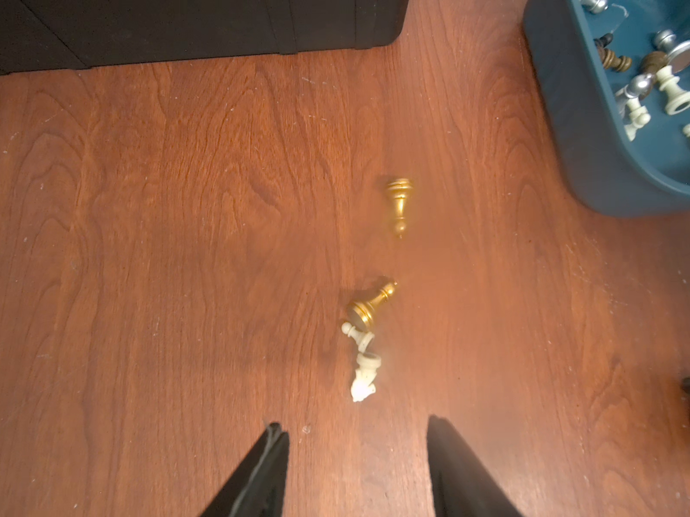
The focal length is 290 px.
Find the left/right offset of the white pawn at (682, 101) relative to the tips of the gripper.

0.286 meters right.

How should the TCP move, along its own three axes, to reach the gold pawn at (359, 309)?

0.002 meters left, 0.034 meters down, 0.107 meters forward.

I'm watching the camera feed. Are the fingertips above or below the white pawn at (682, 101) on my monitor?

Below.

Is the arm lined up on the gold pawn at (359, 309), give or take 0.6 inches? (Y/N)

N.

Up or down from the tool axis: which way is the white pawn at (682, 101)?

Up.

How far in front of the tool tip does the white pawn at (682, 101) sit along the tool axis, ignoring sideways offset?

0.228 meters.

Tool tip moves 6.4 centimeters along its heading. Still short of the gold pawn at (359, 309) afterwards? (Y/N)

Y.

